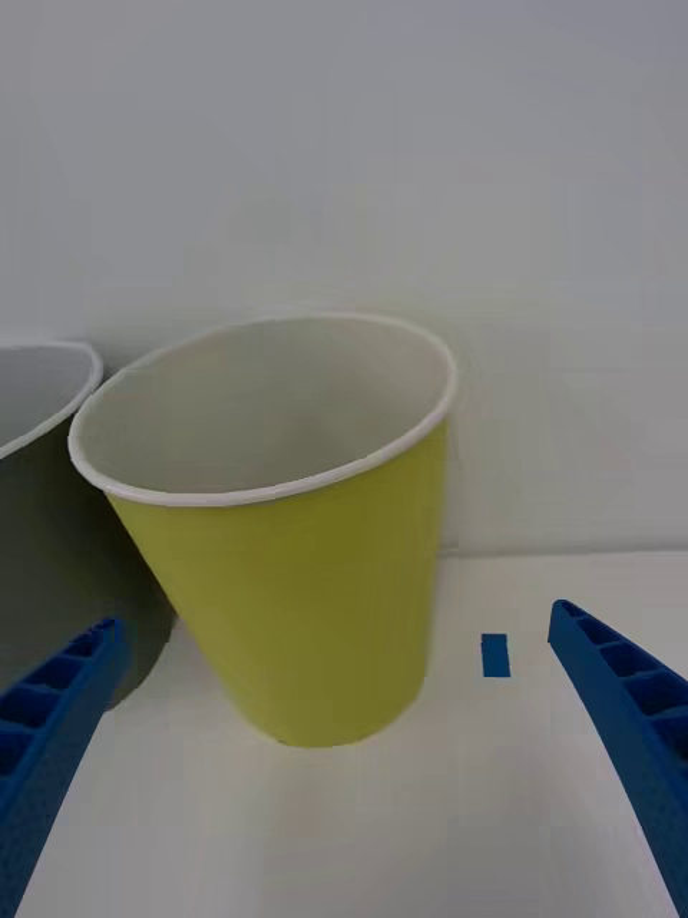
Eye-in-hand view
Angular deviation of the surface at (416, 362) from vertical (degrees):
9°
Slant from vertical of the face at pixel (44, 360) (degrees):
16°
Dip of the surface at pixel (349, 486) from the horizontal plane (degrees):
79°
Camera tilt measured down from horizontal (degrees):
33°
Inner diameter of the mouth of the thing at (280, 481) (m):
0.19 m
